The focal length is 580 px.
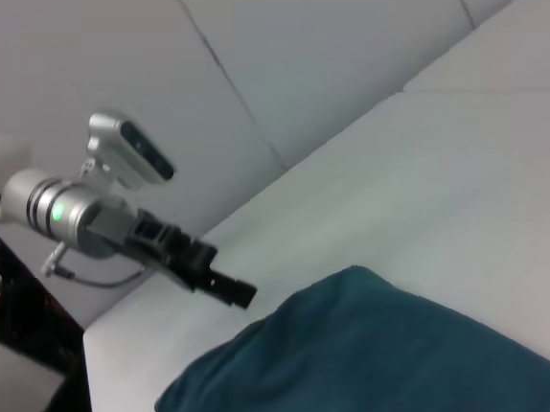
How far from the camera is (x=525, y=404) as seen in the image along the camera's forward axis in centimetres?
32.4

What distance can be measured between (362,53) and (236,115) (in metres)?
0.23

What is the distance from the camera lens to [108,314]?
83.3cm

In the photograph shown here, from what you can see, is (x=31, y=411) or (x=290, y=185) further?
(x=31, y=411)

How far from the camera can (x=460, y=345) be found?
1.253 ft

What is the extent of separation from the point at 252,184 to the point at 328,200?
246mm

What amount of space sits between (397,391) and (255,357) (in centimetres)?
14.7

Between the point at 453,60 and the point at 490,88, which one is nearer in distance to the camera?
the point at 490,88

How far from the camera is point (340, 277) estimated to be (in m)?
0.53

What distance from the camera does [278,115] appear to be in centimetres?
93.9

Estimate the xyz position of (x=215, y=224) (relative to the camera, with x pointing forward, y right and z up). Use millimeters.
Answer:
(940, -97, -30)

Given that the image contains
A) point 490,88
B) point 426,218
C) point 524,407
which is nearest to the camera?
point 524,407

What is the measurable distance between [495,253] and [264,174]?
1.760ft

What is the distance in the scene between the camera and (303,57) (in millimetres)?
926

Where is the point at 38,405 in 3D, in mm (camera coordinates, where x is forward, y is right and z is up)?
(1984, -801, -678)

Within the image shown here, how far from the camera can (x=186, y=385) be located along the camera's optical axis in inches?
20.85

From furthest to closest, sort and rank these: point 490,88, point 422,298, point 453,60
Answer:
point 453,60, point 490,88, point 422,298

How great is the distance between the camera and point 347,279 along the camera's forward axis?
1.687ft

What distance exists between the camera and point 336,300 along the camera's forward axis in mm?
493

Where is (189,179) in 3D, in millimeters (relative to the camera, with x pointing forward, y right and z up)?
(909, -135, 41)

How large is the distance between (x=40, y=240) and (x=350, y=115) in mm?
525

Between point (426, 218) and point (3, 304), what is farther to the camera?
point (3, 304)

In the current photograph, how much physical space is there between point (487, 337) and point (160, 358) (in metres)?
0.38
